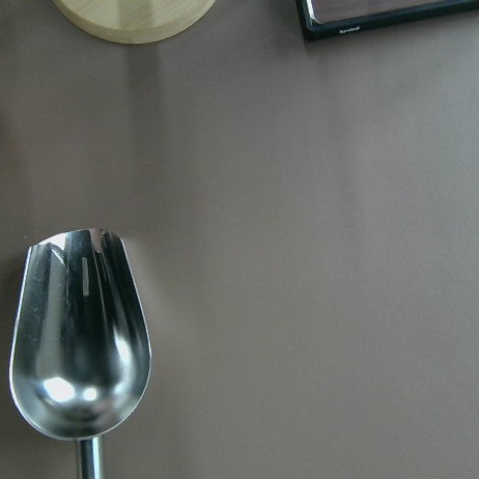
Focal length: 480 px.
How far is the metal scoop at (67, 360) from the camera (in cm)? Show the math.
True span ≈ 9.8 cm
Endpoints: (10, 352), (150, 372)
Span in the image = √((150 − 10)² + (372 − 352)²) = 141 px
Distance from the camera = focal length × true span ÷ span in the image = 480 × 9.8 ÷ 141 = 33.4 cm
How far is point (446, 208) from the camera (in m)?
0.372
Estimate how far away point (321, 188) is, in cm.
37.2
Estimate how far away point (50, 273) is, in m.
0.349
